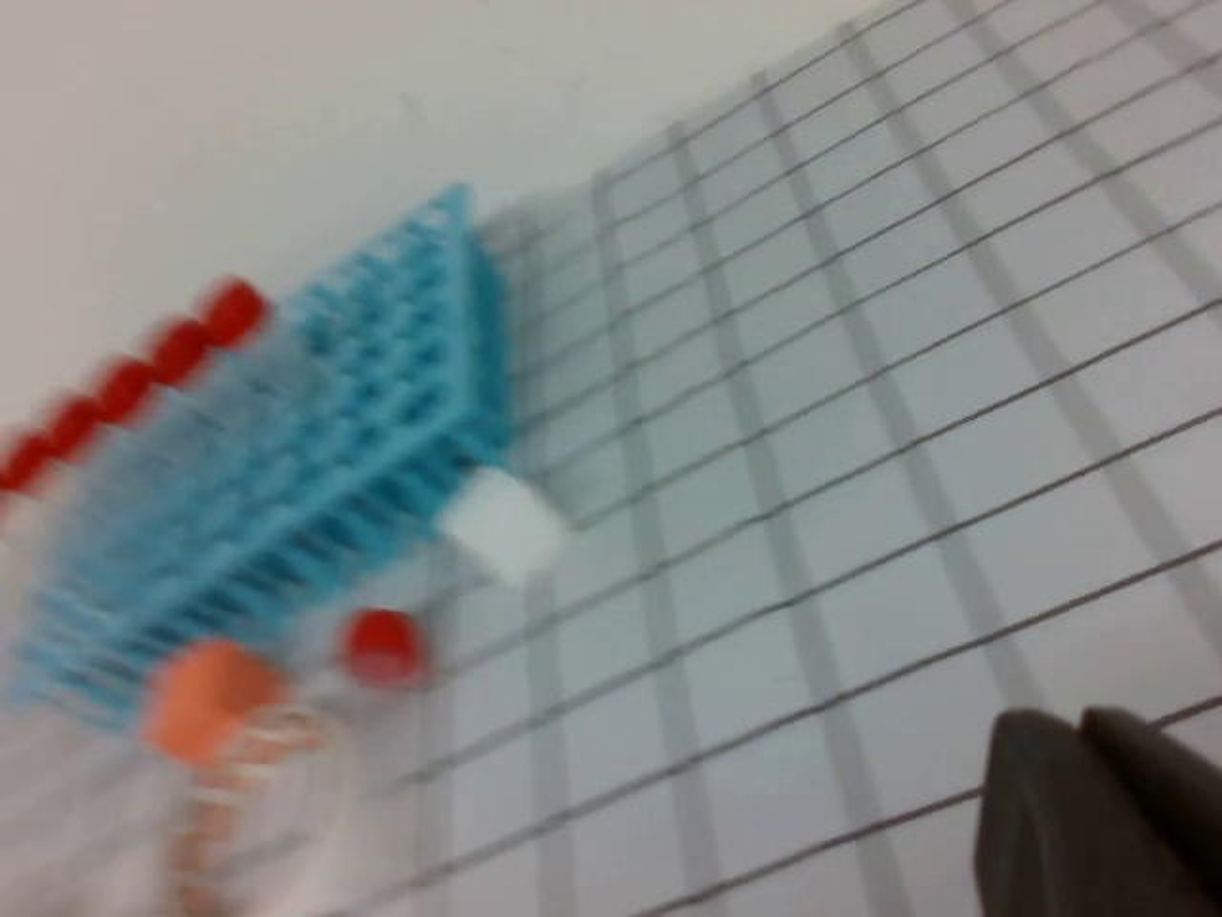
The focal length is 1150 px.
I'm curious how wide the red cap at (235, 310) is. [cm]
2.5 cm

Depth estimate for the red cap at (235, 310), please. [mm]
446 mm

